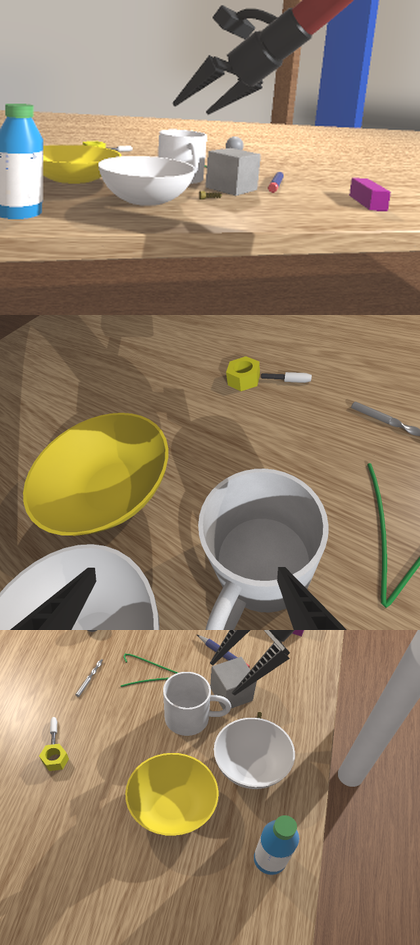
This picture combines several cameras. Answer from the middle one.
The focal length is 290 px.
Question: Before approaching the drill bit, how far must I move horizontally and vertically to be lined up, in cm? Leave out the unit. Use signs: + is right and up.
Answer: (19.2, 5.2)

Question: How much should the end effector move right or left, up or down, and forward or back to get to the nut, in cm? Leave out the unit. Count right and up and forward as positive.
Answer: (5.4, 9.5, 26.2)

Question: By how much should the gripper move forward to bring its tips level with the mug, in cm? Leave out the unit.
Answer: 11.7

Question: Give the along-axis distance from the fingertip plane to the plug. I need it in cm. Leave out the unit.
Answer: 26.3

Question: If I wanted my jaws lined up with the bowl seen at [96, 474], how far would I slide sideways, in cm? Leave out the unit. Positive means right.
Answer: -11.3

